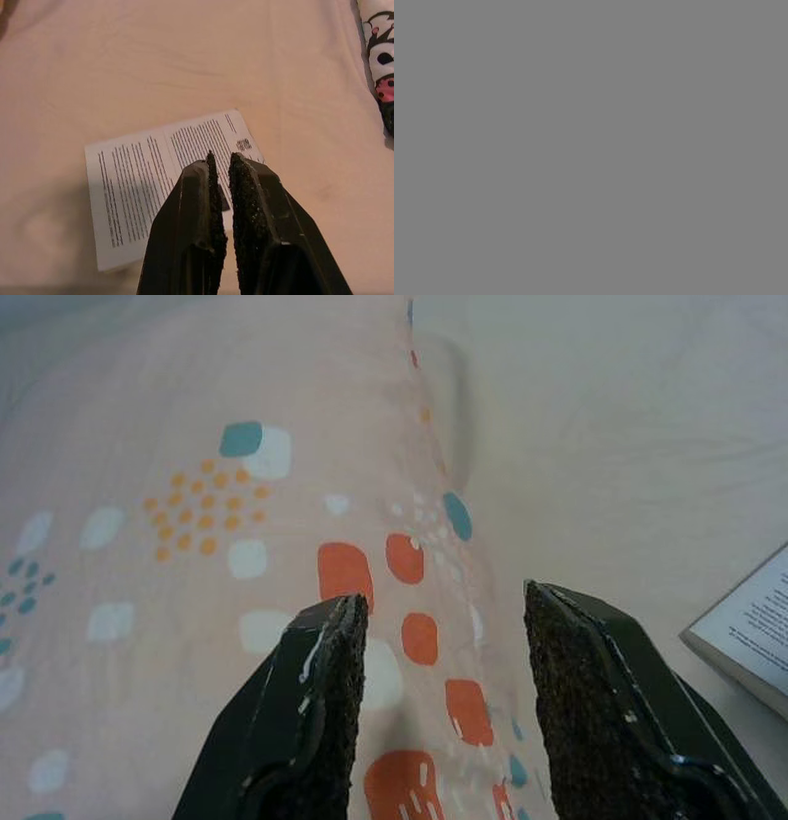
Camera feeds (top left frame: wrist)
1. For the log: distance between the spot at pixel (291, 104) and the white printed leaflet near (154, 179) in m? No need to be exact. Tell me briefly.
Best guess: 0.23 meters.
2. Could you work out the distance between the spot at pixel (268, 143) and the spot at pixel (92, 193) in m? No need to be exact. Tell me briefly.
0.23 meters or so.
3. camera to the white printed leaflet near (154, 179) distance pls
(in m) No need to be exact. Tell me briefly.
The camera is 0.29 meters from the white printed leaflet near (154, 179).
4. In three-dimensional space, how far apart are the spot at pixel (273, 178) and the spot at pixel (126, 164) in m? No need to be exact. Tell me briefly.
~0.24 meters
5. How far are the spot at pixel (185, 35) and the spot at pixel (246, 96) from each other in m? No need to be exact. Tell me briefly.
I'd say 0.14 meters.
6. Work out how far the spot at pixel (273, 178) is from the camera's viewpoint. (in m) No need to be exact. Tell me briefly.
The camera is 0.08 meters from the spot at pixel (273, 178).
